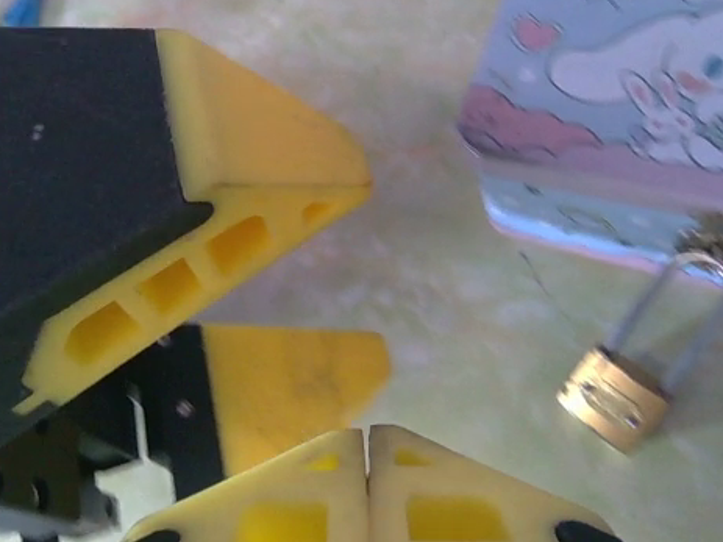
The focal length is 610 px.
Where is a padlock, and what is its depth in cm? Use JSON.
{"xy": [609, 392], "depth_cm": 20.9}
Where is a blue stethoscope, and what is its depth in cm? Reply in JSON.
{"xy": [24, 13], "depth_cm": 42.2}
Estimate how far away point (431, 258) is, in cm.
26.8
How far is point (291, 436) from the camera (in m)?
0.182
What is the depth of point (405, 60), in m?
0.317
